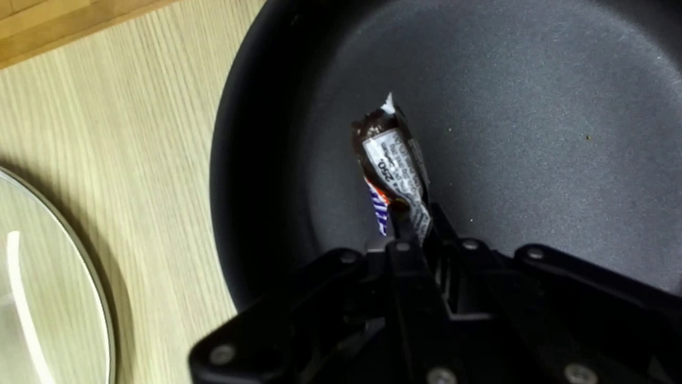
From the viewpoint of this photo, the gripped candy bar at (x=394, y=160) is 155mm away.
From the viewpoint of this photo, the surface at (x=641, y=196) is 206mm away.
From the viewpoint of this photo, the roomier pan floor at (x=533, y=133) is 215mm away.
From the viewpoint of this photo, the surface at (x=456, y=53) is 220mm away.
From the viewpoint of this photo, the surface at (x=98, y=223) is 274mm away.
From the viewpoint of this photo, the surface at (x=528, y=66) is 213mm away.
